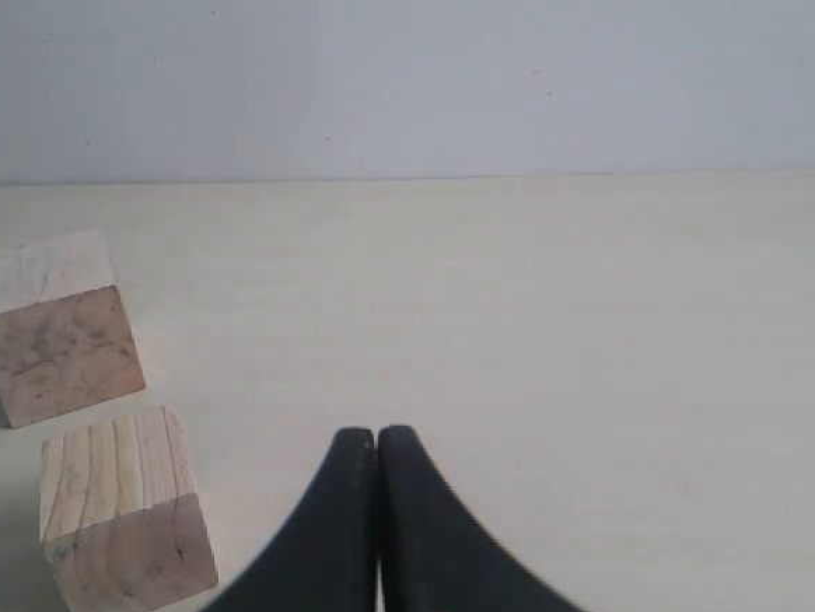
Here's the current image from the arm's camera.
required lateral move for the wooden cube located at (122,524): left
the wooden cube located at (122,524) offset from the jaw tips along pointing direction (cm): 12.5
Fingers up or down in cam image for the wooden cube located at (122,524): down
